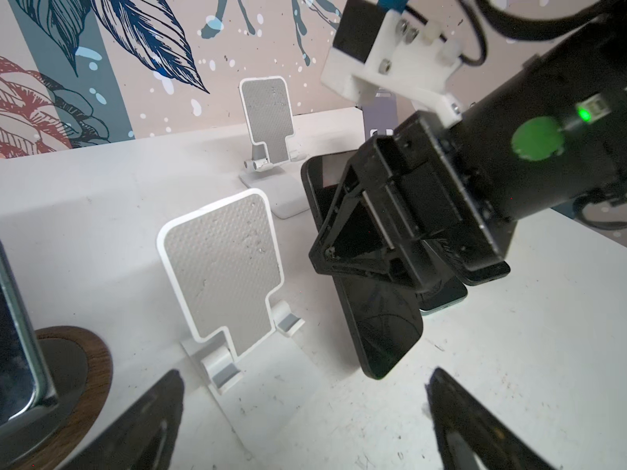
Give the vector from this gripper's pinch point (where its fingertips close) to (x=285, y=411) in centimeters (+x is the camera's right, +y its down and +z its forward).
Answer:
(-1.5, 6.3, 8.7)

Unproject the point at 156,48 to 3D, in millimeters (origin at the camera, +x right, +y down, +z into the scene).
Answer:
(-250, -277, 404)

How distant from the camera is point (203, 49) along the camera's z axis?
1.462 feet

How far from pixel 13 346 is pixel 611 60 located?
10.22 inches

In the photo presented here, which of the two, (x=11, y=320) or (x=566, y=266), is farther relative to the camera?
(x=566, y=266)

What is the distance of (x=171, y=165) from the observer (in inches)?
14.80

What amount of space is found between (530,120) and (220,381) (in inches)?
7.53

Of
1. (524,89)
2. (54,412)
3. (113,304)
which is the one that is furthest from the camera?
(113,304)

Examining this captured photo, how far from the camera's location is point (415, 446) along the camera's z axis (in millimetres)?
183

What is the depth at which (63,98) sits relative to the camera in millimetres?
364

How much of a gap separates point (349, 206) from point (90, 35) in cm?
46.4

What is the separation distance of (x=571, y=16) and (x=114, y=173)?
0.435 metres

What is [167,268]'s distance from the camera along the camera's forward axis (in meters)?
0.122

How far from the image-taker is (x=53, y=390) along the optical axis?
0.410 ft

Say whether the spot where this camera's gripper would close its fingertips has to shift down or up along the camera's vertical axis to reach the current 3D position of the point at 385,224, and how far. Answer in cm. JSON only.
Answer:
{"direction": "up", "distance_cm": 5.3}

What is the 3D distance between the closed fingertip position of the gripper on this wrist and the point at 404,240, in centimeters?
6.7

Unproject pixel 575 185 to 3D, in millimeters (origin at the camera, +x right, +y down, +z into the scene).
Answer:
(100, -18, 104)

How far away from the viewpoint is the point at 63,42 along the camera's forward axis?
0.338 metres

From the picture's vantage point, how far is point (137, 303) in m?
0.221

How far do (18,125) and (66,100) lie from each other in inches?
2.63

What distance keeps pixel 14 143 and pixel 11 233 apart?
0.662 ft

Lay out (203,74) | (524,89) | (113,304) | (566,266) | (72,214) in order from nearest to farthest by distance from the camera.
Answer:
(524,89), (113,304), (72,214), (566,266), (203,74)

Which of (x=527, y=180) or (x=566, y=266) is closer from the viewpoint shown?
(x=527, y=180)

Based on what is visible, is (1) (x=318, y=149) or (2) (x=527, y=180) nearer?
(2) (x=527, y=180)

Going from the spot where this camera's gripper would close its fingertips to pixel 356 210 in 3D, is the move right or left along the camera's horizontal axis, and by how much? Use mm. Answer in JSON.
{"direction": "right", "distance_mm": 29}

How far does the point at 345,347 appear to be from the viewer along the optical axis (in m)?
0.223

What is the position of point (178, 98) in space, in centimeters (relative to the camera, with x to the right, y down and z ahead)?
(-24.3, -22.9, 45.9)
